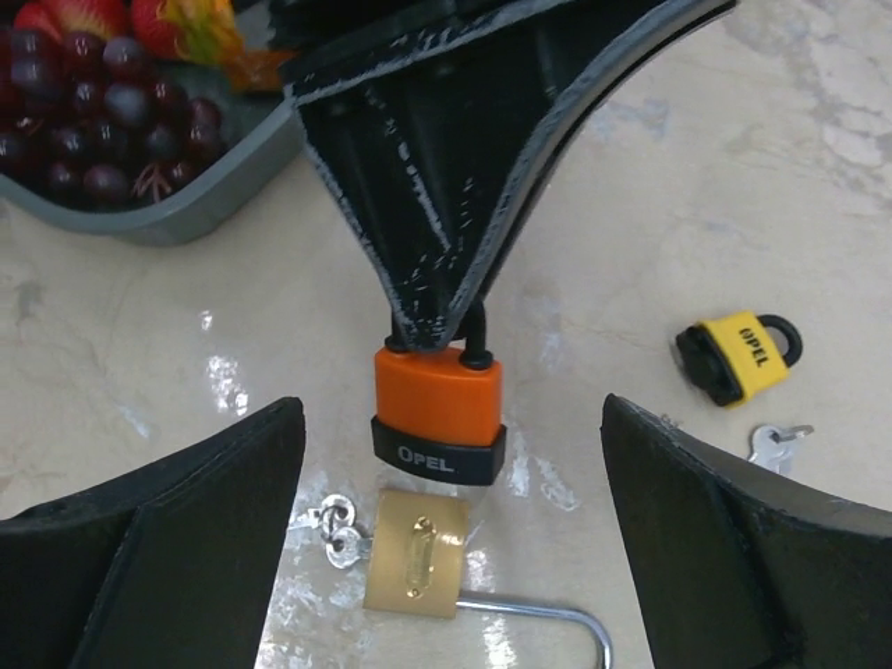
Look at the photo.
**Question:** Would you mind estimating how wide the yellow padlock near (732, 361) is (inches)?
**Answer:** To grasp the yellow padlock near (732, 361), the gripper must open about 1.7 in.

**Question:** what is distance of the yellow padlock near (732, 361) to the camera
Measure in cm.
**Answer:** The range from the camera to the yellow padlock near (732, 361) is 28.6 cm.

